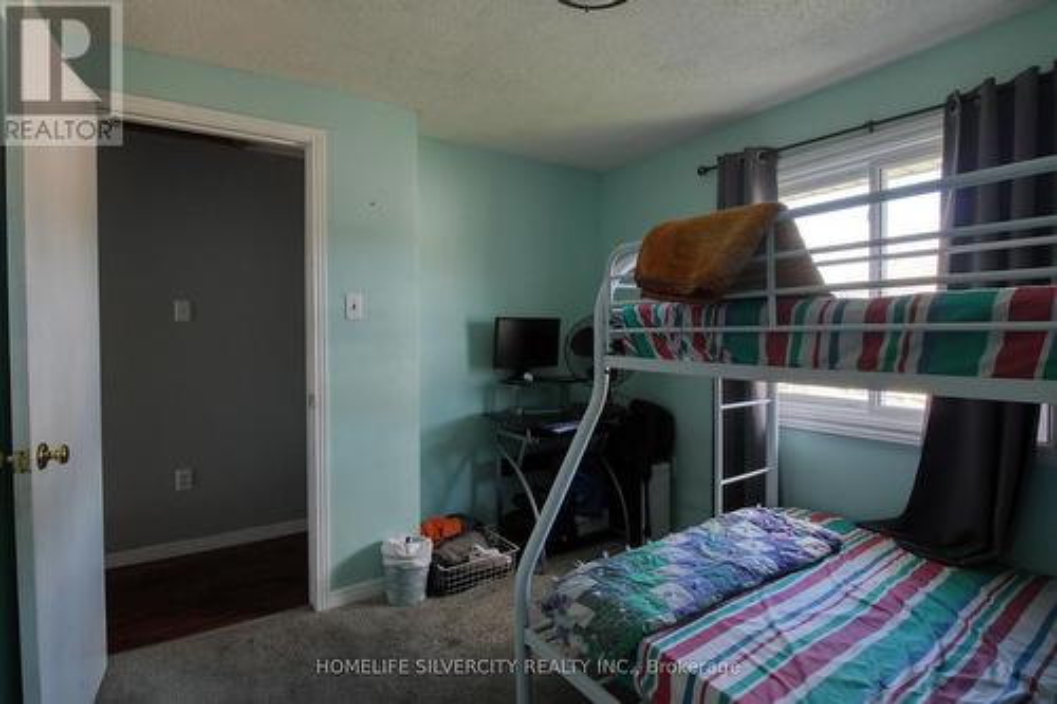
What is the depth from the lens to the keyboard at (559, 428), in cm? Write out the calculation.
Opposite edges: (540, 430), (578, 426)
True span across the line of sight ≈ 19.7 cm
Span in the image = √((578 − 540)² + (430 − 426)²) = 38 px
Focal length ≈ 550 px
Distance from the camera = focal length × true span ÷ span in the image = 550 × 19.7 ÷ 38 = 285.1 cm
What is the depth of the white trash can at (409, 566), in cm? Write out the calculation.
Opposite edges: (407, 536), (407, 605)
True span across the line of sight ≈ 31.9 cm
Span in the image = 605 − 536 = 69 px
Distance from the camera = focal length × true span ÷ span in the image = 550 × 31.9 ÷ 69 = 254.3 cm
